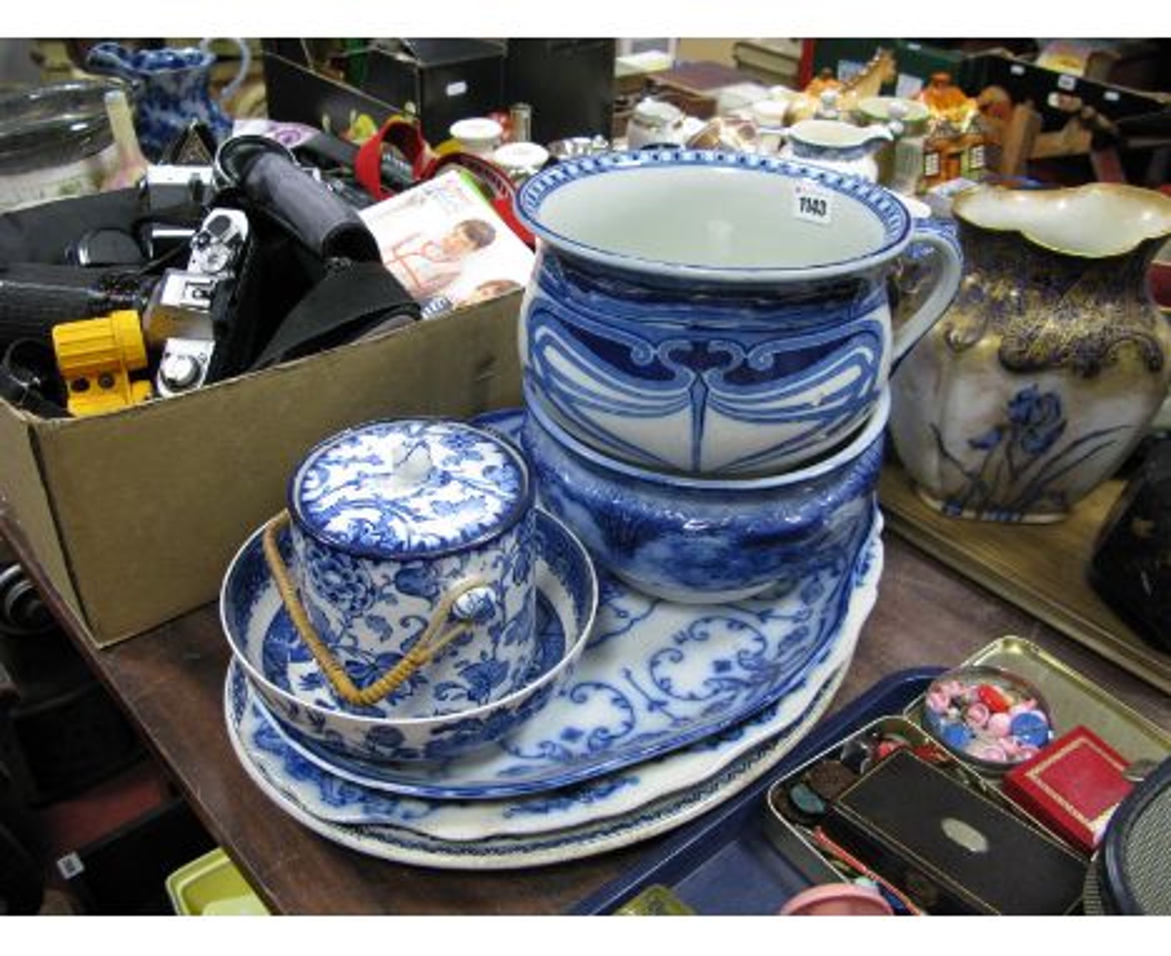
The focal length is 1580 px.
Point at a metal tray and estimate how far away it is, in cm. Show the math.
Location: (739, 829)
Endpoints: (576, 914), (942, 669)
Apparent size = √((942 - 576)² + (914 - 669)²) = 440 px
Real size ≈ 24.7 cm
Distance from the camera = focal length × real size / apparent size = 1580 × 24.7 / 440 = 88.7 cm
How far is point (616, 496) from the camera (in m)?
0.94
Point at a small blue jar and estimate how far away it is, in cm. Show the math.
Location: (419, 556)
Endpoints: (369, 424), (474, 706)
Apparent size = √((474 - 369)² + (706 - 424)²) = 301 px
Real size ≈ 16.1 cm
Distance from the camera = focal length × real size / apparent size = 1580 × 16.1 / 301 = 84.5 cm
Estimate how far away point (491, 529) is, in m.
0.83
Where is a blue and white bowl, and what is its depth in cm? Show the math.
Location: (719, 306)
Endpoints: (524, 306), (949, 301)
Apparent size = √((949 - 524)² + (306 - 301)²) = 425 px
Real size ≈ 24.4 cm
Distance from the camera = focal length × real size / apparent size = 1580 × 24.4 / 425 = 90.7 cm
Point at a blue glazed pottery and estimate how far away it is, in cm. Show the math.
Location: (604, 691)
Endpoints: (268, 711), (854, 641)
Apparent size = √((854 - 268)² + (711 - 641)²) = 590 px
Real size ≈ 34.8 cm
Distance from the camera = focal length × real size / apparent size = 1580 × 34.8 / 590 = 93.2 cm
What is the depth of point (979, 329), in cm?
105.9
